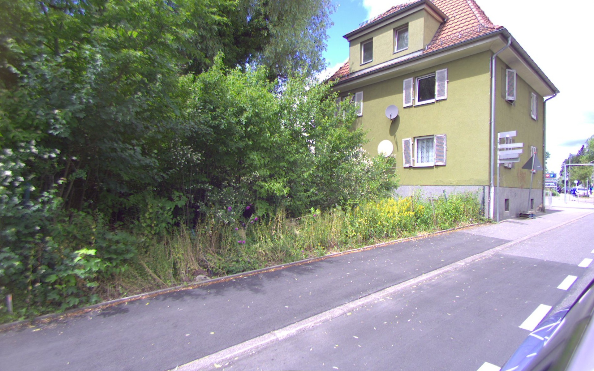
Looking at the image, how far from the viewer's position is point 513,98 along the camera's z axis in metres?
13.7

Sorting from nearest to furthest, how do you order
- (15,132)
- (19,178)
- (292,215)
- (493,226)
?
(15,132) < (19,178) < (292,215) < (493,226)

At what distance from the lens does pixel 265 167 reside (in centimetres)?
749

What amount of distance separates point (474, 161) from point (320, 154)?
744cm

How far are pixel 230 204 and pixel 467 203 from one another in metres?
9.22

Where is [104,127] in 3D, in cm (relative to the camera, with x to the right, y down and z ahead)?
(-248, -69, 404)

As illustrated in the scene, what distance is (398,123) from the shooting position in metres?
14.9

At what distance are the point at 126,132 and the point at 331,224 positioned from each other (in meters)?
4.28

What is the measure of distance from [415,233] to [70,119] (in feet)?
25.8

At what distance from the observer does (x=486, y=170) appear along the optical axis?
12.0m

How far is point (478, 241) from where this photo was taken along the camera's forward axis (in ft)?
25.9

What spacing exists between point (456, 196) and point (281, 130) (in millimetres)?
7623

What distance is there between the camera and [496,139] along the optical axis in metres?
12.0

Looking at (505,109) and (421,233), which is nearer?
(421,233)

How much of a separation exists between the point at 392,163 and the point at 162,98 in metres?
9.53

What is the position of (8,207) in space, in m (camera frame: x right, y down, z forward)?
(-2.90, 0.26, 3.13)

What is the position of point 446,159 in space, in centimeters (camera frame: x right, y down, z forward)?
(653, -92, 1307)

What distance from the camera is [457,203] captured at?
35.6 feet

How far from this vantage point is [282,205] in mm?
7193

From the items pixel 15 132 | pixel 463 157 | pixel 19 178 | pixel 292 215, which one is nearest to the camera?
pixel 15 132

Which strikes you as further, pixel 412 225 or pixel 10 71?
pixel 412 225

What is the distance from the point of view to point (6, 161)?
10.8ft

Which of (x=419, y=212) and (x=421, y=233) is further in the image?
(x=419, y=212)
